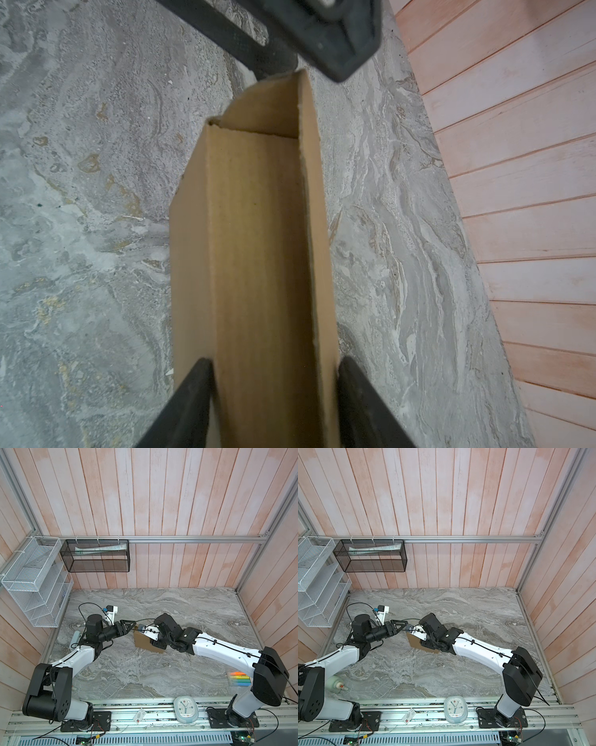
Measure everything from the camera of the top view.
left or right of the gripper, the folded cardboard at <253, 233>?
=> left
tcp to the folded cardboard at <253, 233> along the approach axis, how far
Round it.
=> ~3 centimetres
